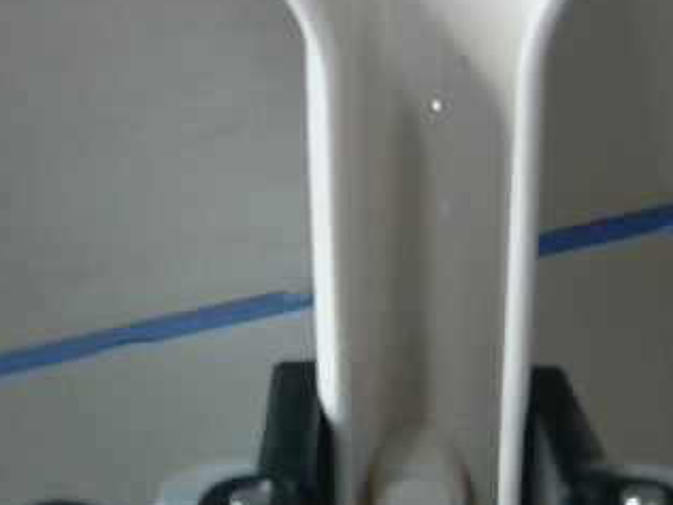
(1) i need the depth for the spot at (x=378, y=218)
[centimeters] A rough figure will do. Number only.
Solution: 15
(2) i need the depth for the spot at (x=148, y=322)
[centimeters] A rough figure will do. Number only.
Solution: 37
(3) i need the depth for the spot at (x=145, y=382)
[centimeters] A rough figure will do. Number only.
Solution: 38
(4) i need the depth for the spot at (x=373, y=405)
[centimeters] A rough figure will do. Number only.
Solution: 15
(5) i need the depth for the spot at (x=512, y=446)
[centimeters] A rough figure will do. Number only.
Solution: 14
